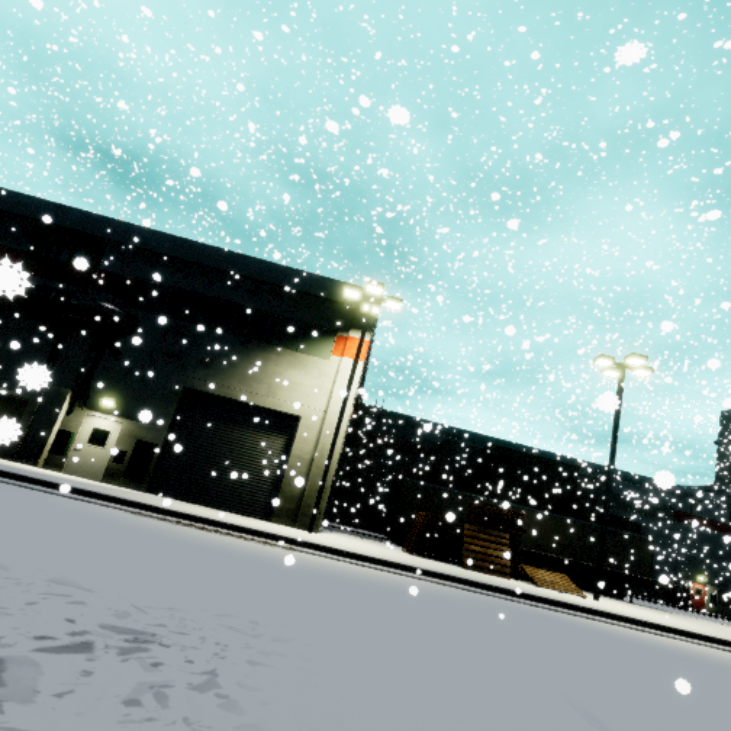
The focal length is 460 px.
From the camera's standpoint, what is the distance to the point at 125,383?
65.4 feet

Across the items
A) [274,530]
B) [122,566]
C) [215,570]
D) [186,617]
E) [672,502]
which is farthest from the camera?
[672,502]

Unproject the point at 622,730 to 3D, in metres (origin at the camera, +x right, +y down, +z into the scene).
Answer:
(2.14, 3.04, 3.46)

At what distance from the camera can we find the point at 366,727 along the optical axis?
259 cm

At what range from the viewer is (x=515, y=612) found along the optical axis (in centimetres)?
953

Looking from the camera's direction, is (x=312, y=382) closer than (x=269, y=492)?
No

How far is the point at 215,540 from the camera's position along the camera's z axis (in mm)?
10260

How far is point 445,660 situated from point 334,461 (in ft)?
48.9

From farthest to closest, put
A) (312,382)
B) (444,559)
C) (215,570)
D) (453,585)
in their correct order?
(312,382) → (444,559) → (453,585) → (215,570)

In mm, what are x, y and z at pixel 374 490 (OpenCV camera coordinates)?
(914, 11313, 40349)

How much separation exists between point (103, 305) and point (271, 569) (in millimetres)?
16008

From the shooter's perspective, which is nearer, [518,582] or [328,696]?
[328,696]

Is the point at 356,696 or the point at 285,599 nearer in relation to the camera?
the point at 356,696

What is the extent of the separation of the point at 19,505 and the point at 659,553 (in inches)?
1896

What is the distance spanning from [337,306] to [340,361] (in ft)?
8.62

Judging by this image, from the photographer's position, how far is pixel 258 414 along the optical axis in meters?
20.2

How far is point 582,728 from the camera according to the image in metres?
3.29

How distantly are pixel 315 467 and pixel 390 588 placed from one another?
10398 millimetres

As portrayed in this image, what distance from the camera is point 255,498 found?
1906 cm

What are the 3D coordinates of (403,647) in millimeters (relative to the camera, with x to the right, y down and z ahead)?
(404, 2959, 4580)

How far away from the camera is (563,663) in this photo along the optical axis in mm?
5534

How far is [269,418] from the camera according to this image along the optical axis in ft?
66.0

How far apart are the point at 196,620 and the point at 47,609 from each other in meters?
1.11
